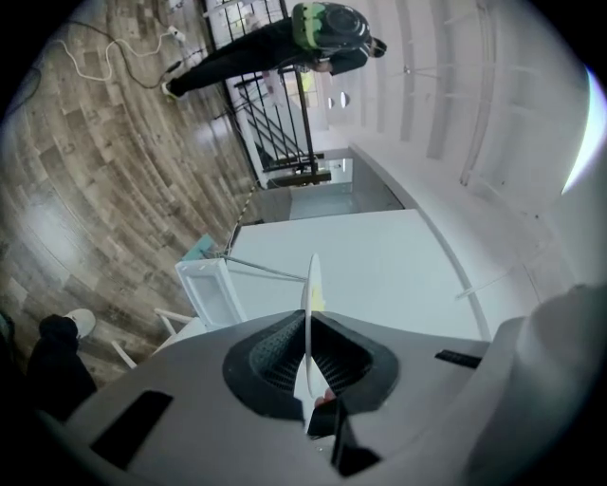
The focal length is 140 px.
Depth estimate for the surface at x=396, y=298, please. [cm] 83.3
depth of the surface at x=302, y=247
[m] 1.255
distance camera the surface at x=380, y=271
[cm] 98.8
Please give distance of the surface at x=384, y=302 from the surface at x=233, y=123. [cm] 270.8
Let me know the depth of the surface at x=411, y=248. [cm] 106.2
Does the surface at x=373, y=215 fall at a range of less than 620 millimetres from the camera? No.
